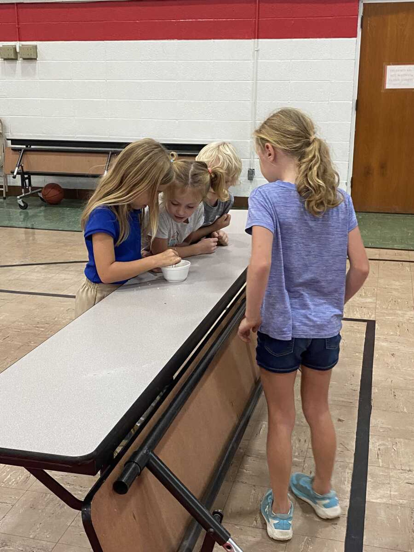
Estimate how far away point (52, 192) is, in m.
6.781
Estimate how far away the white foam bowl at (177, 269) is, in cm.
195.4
